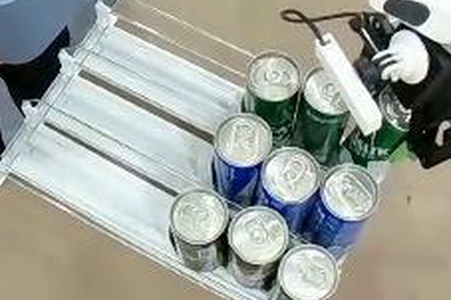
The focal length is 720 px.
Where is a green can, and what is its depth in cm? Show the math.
Location: (273, 86)
Edge pixels: (244, 95), (296, 101)
Size in pixels = √((296 − 244)² + (101 − 95)²) = 52 px
True size ≈ 4.7 cm
Depth = focal length × true size / size in pixels = 720 × 4.7 / 52 = 65.1 cm
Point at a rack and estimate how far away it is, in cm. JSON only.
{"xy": [114, 142], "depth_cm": 77.7}
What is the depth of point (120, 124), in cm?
78.6
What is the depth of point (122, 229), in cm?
73.5
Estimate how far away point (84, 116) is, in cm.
79.1
